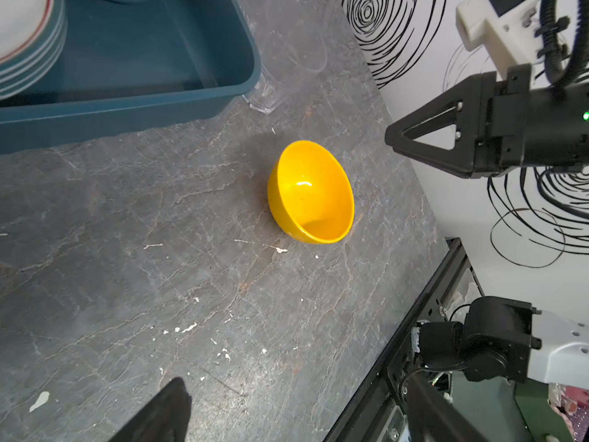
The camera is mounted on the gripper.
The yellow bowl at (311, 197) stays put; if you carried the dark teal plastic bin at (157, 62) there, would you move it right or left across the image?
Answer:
Right.
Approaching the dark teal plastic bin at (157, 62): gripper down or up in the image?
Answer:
Up.
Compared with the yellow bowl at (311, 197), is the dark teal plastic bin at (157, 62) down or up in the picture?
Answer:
Up.
